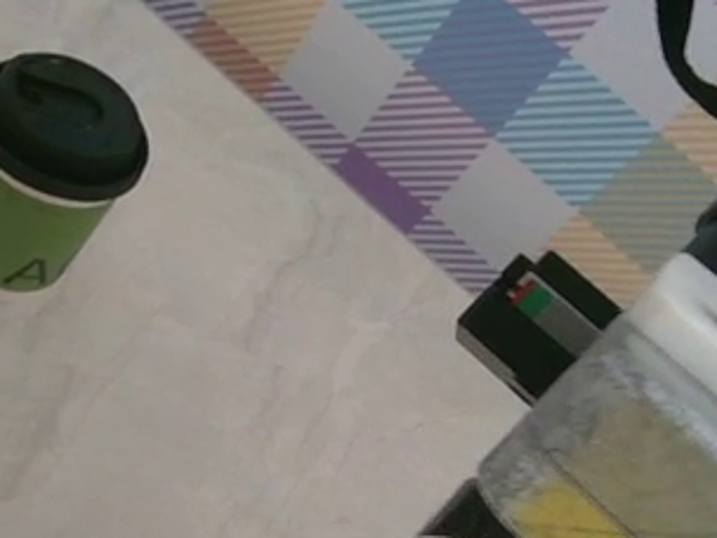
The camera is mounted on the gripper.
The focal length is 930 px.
(1) Distance of the tabletop located at [239, 399] from the lens (cm)? Just the number.
Solution: 54.4
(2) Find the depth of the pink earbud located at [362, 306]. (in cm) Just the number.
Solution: pink earbud not visible
(3) Can the camera see the takeout coffee right now? Return a boolean.
Solution: true
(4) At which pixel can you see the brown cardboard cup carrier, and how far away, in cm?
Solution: not in this picture
